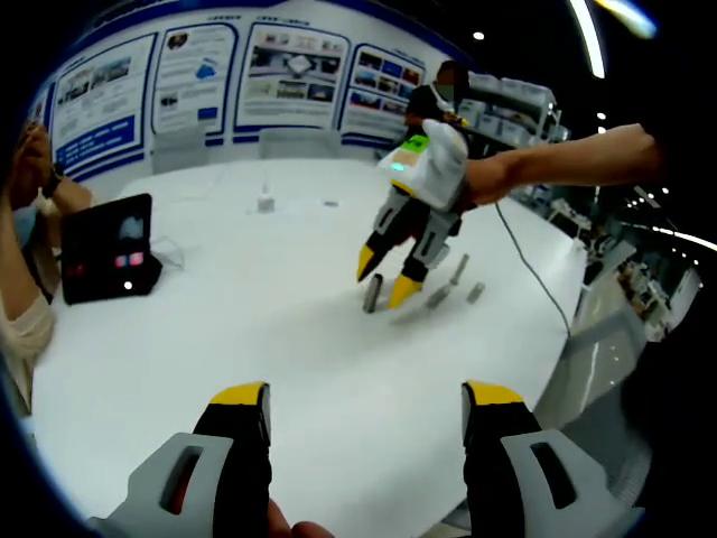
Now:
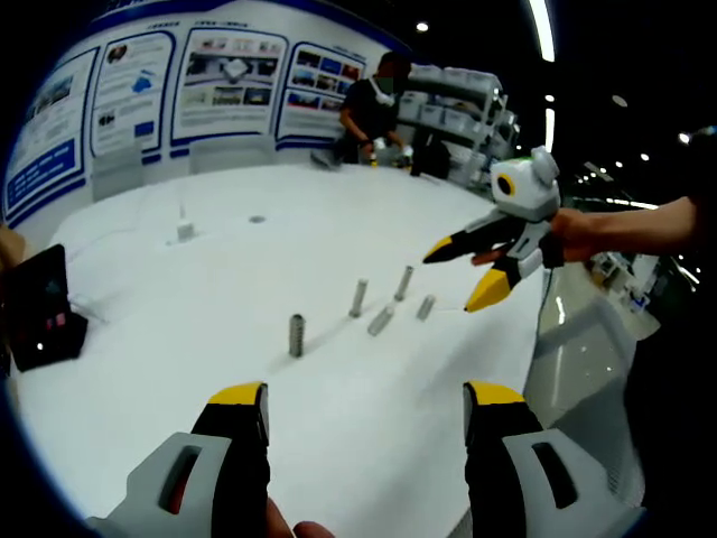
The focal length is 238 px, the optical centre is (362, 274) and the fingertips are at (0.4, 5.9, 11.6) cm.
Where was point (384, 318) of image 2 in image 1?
[440, 296]
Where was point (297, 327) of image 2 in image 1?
[376, 284]
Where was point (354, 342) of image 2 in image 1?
[414, 312]
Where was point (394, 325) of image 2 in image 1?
[448, 304]
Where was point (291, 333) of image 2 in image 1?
[370, 289]
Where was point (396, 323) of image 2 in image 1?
[449, 302]
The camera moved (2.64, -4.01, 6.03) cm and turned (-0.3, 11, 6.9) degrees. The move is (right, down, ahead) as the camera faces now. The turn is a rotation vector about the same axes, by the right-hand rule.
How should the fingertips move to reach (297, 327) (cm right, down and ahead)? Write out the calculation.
In image 1: (376, 284)
Lens distortion: too large to triangulate
Depth ≈ 21.7 cm
Right of the camera ≈ -6.2 cm
Down from the camera ≈ 5.1 cm
Offset = (right, down, depth) − fingertips = (-6.2, 5.1, 21.7) − (0.4, 5.9, 11.6) = (-6.6, -0.8, 10.1) cm
Between the fingers? no
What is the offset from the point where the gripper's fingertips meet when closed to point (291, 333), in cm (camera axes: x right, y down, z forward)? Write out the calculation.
In image 1: (370, 289)
Lens distortion: too large to triangulate
Depth ≈ 22.3 cm
Right of the camera ≈ -6.9 cm
Down from the camera ≈ 5.8 cm
Offset = (right, down, depth) − fingertips = (-6.9, 5.8, 22.3) − (0.4, 5.9, 11.6) = (-7.3, -0.1, 10.7) cm
Between the fingers? no
